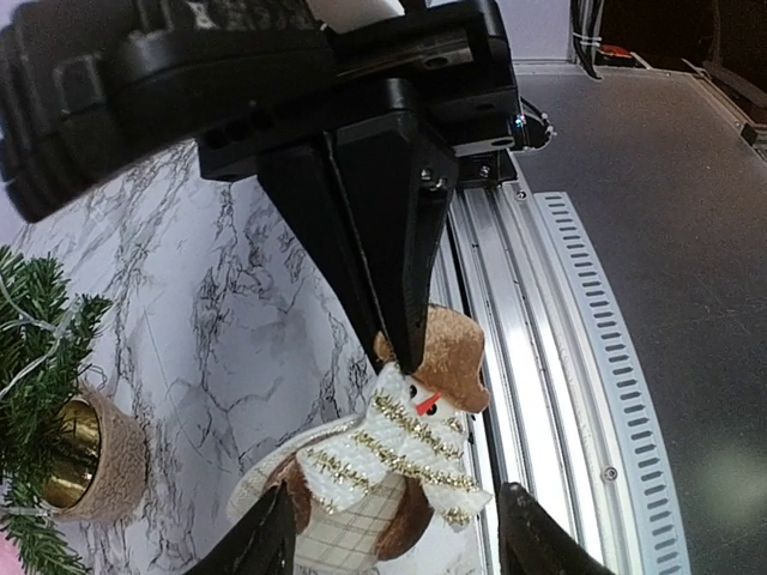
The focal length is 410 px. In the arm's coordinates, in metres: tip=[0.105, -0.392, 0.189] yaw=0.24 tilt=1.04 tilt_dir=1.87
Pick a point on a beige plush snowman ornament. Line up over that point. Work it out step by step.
Beige plush snowman ornament: pixel (368, 478)
Spot straight below the gripper: (409, 516)
Error right in the picture ≈ -0.009 m
Error up in the picture ≈ 0.009 m
Picture right, in the arm's axes = (cos(yaw), sin(yaw)) = (cos(0.24), sin(0.24)) = (0.971, 0.238)
Picture up, in the arm's axes = (-sin(yaw), cos(yaw)) = (-0.238, 0.971)
Move = error right · picture right + error up · picture up = -0.009 · (0.971, 0.238) + 0.009 · (-0.238, 0.971) = (-0.011, 0.007) m
Goal = tip + move = (0.105, -0.392) + (-0.011, 0.007) = (0.094, -0.385) m
Length of the move = √((-0.011)² + 0.007²) = 0.013 m
Lined up before moving (within 0.02 m)? 0.013 < 0.02, so yes
